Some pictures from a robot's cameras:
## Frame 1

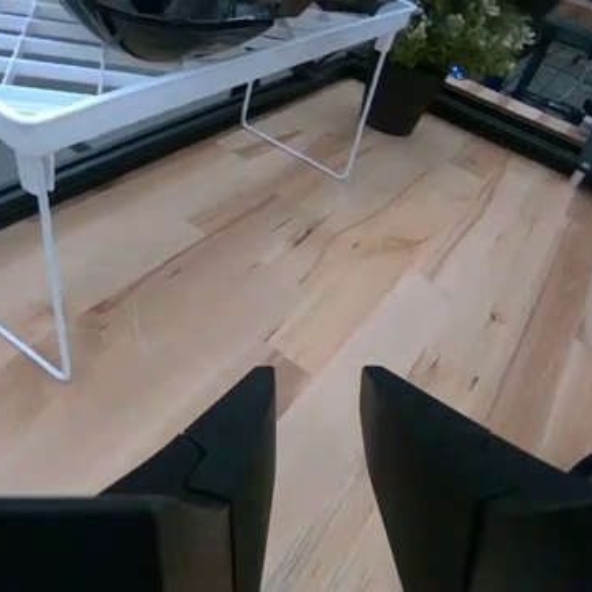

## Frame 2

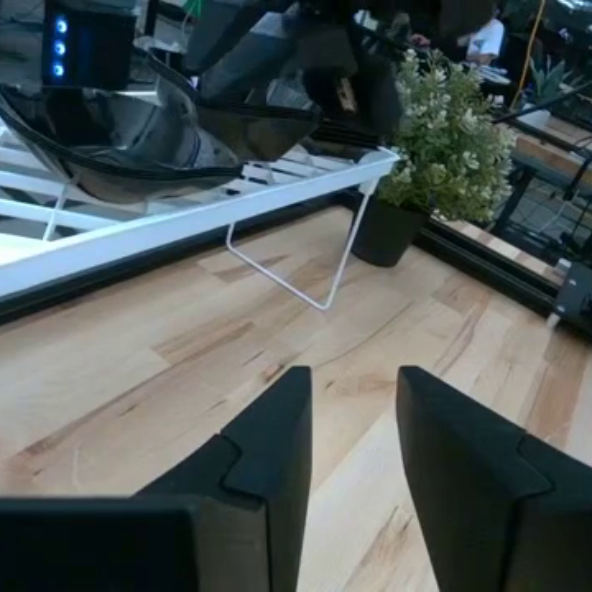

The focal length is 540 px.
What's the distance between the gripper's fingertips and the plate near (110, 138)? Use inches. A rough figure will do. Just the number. 7
